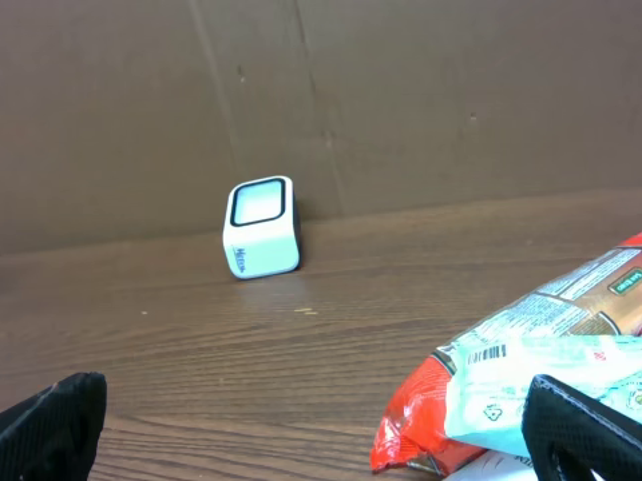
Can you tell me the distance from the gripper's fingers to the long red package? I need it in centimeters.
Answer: 29.1
